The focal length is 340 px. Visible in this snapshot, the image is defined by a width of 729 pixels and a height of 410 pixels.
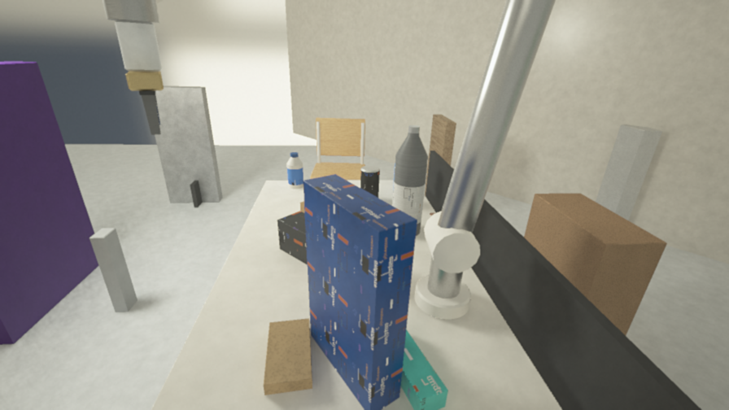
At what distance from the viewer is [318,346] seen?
0.617 m

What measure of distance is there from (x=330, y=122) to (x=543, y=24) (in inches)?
98.44

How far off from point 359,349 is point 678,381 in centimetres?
195.6

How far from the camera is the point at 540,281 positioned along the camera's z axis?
2.171ft

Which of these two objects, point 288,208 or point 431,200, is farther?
point 431,200

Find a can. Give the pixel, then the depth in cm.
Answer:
[370,180], 115.9 cm

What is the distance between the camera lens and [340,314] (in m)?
0.506

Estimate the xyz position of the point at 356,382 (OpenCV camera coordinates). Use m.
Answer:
(-0.012, 0.265, 0.511)

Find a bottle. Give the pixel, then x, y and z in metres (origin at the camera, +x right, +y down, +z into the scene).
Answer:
(410, 176), at (0.123, -0.077, 0.913)

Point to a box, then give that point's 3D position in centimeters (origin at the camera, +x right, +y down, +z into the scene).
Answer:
(288,357), at (-12.5, 25.2, 56.4)

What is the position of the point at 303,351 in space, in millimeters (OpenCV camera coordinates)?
(-102, 246, 577)

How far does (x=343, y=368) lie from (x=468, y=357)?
22.4cm

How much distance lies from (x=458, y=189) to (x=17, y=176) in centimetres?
221.9

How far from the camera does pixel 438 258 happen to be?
0.636 meters

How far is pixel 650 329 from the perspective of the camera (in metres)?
1.911

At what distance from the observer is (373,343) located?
0.440 m

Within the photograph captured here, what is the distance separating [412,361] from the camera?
545 millimetres

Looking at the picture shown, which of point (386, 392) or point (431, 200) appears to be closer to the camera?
point (386, 392)

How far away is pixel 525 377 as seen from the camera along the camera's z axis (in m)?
0.568

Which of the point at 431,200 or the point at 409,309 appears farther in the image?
the point at 431,200
